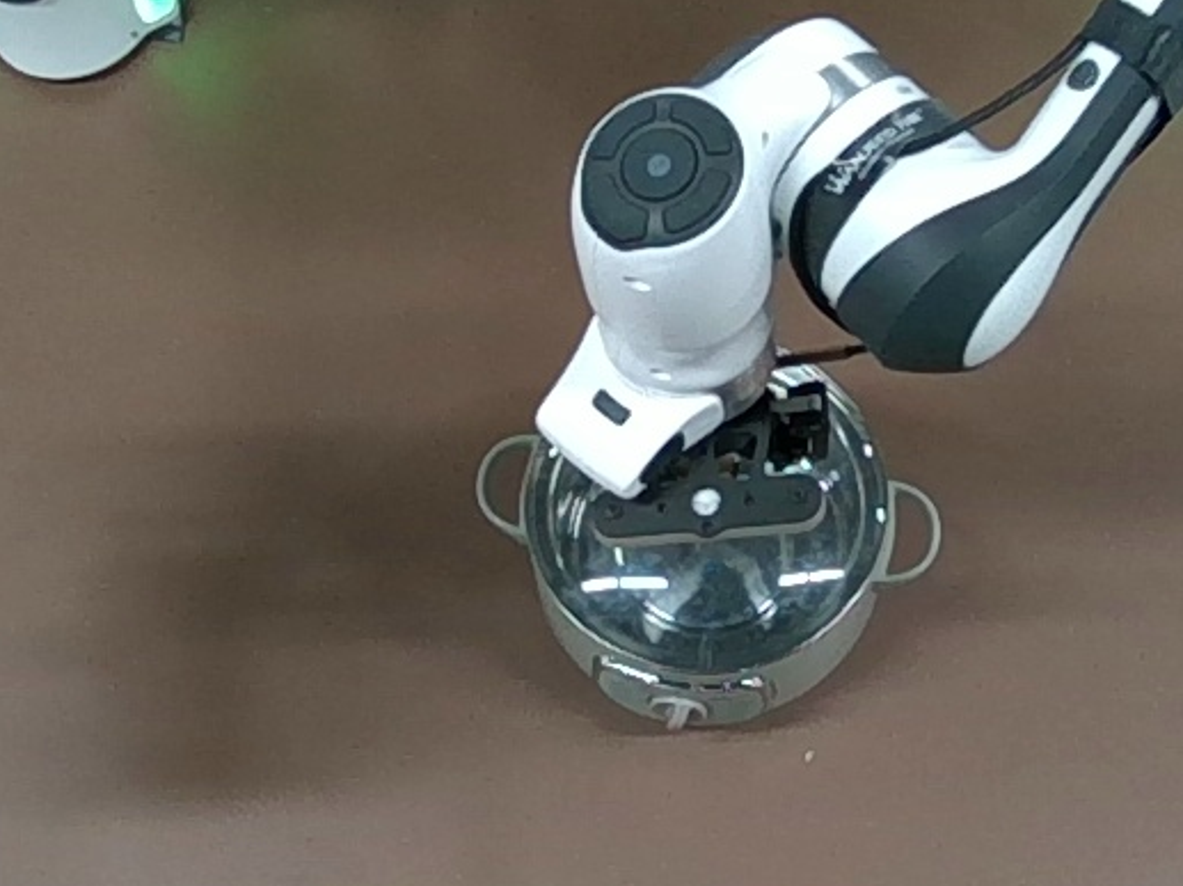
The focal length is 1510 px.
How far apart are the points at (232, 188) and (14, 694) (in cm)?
44.1
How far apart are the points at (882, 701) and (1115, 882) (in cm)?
19.9
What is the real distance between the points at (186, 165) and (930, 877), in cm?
81.8
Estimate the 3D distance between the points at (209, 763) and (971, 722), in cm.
54.4
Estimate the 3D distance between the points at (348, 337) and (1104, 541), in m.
0.602
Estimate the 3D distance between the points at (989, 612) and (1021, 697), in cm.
6.7
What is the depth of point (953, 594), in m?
1.104
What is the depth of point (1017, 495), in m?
1.129
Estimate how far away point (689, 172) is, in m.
0.601
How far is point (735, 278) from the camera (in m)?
0.636
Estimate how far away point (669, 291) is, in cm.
62.4
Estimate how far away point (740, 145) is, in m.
0.604
